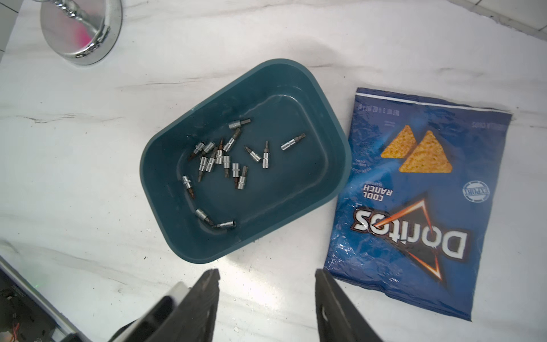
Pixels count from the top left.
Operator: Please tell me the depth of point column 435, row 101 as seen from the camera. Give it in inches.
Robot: From where the picture was taken, point column 435, row 101 is about 9.4in away.
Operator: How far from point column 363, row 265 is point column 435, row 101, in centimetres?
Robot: distance from point column 435, row 101 to point column 363, row 265 is roughly 21.3cm
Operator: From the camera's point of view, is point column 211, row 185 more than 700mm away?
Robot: No
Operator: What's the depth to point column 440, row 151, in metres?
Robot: The camera is separated from point column 440, row 151 by 0.234m.
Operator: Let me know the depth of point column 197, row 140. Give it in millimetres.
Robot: The camera sees point column 197, row 140 at a depth of 294mm.
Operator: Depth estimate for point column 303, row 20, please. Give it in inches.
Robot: The distance between the lens and point column 303, row 20 is 10.9in.
